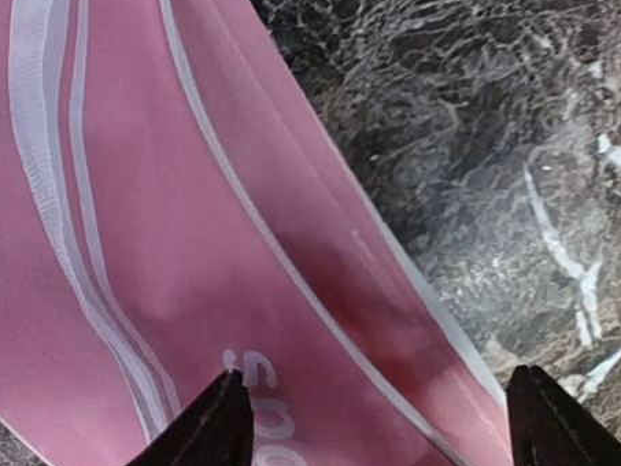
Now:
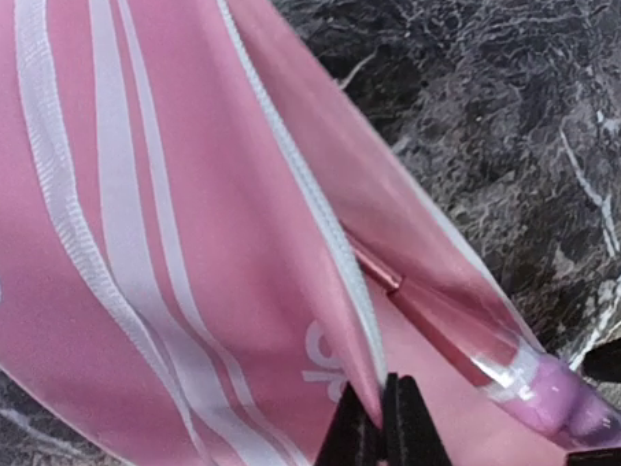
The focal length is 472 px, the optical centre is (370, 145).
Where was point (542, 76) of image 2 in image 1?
[503, 83]
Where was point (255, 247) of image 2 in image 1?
[66, 314]
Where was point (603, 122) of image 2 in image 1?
[608, 152]
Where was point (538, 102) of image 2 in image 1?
[489, 126]
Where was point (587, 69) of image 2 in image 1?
[592, 67]
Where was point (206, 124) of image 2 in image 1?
[17, 173]
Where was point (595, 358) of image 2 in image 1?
moved
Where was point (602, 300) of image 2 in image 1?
hidden
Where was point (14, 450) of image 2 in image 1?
out of view
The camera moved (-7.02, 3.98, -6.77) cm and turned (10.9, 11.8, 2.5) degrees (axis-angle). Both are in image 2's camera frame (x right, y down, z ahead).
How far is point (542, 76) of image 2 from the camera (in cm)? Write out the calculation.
Match in image 1: (503, 83)
Lens distortion: too large to triangulate
Estimated depth ≈ 21.1 cm
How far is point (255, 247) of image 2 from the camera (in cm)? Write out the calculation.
Match in image 1: (66, 314)
Lens distortion: too large to triangulate
Estimated depth ≈ 14.9 cm
